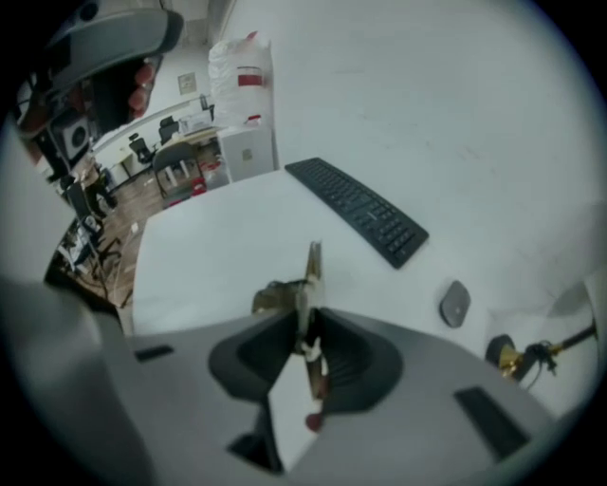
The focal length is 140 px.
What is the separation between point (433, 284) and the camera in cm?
21.3

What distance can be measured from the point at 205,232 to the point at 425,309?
0.457 meters

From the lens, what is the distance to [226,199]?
13.70 inches

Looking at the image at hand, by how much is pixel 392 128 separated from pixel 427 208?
7.55 inches

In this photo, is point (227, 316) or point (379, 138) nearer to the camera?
point (227, 316)

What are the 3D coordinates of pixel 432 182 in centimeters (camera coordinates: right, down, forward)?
(25.2, -10.9, 22.2)

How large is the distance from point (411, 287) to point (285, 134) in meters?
0.801

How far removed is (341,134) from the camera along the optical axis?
0.363 m

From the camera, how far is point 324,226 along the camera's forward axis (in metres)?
0.297

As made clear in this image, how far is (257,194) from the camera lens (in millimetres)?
365

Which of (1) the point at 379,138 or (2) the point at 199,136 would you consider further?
(2) the point at 199,136

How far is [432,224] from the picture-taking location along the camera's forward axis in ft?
0.831

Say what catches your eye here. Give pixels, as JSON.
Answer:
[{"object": "clip", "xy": [310, 284]}]

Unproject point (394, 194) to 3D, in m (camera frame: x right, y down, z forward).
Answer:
(0.211, -0.105, 0.312)

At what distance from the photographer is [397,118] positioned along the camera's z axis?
0.714ft

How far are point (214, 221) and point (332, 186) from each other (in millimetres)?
306

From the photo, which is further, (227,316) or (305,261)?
(305,261)

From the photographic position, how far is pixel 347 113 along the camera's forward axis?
311 millimetres
